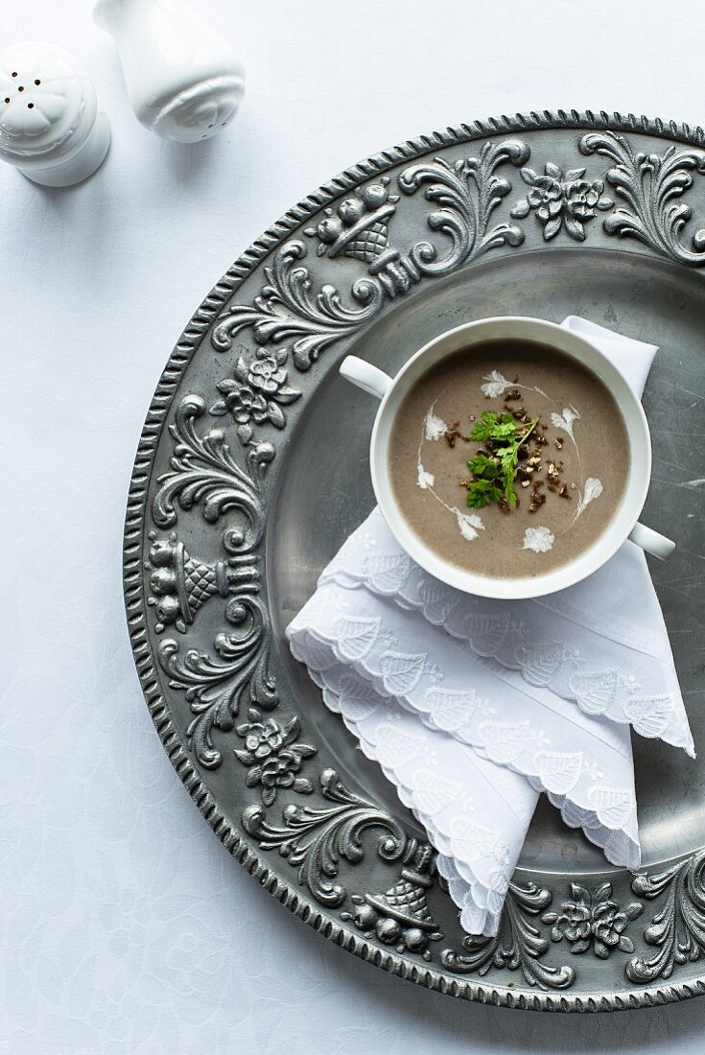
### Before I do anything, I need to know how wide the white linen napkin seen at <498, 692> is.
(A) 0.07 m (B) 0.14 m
(B) 0.14 m

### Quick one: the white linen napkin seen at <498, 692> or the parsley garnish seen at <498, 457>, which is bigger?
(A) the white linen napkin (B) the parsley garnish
(A) the white linen napkin

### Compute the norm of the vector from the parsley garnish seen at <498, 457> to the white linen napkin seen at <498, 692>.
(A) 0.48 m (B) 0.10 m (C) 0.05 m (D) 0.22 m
(B) 0.10 m

